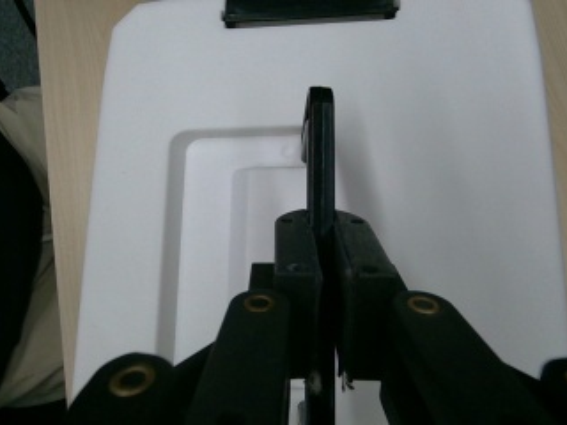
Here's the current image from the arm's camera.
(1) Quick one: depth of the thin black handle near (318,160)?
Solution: 3.8 inches
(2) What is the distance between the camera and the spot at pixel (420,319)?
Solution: 2.6 inches
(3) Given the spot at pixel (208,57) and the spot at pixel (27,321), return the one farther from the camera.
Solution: the spot at pixel (27,321)
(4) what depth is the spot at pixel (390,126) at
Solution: 5.2 inches
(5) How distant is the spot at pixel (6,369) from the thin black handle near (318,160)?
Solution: 18.6 inches
